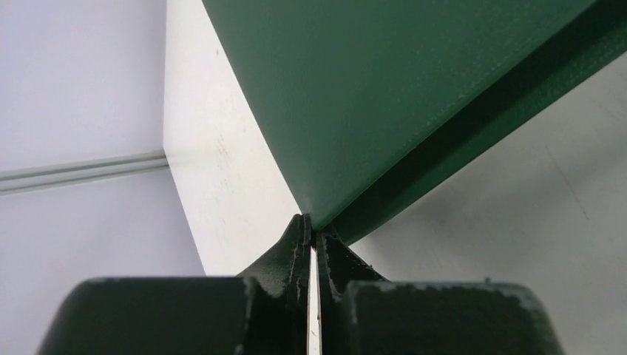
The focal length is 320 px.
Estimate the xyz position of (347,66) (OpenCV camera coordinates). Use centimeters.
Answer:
(1.1, -4.8, 12.2)

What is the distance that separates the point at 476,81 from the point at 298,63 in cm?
8.3

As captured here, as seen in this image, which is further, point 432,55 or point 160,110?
point 160,110

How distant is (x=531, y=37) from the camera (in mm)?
77

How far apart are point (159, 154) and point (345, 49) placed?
2.089ft

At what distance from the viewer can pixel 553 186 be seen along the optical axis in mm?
89

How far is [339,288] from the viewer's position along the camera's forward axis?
0.223 feet

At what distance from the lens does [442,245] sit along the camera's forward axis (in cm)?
12.3

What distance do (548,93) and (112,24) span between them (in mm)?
506

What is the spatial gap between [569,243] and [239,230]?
28.0 centimetres

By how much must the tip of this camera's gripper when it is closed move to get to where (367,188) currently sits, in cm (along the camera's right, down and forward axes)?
(2.0, -1.9, -2.8)

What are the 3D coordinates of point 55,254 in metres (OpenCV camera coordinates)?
(-0.432, 0.102, 0.522)

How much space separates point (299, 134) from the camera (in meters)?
0.148

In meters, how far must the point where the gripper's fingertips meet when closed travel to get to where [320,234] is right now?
0.036

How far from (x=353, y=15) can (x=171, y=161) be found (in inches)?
20.80

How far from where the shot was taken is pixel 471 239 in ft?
0.370

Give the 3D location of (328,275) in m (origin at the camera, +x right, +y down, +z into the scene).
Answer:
(0.002, 0.020, 0.078)

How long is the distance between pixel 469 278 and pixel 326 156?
0.071 metres

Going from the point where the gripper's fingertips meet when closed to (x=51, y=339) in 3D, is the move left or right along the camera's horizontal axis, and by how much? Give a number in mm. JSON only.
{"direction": "left", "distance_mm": 23}

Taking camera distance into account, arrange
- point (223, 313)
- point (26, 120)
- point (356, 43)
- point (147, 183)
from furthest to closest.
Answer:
point (147, 183)
point (26, 120)
point (356, 43)
point (223, 313)

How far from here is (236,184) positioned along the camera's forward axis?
31.2cm

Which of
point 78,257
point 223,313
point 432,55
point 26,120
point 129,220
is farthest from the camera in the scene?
point 129,220

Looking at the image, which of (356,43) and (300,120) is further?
(300,120)

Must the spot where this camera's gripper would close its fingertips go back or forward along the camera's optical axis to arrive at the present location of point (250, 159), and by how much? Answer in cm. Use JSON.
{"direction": "forward", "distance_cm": 12.6}

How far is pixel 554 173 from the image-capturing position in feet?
0.289

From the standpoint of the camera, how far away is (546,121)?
87 millimetres
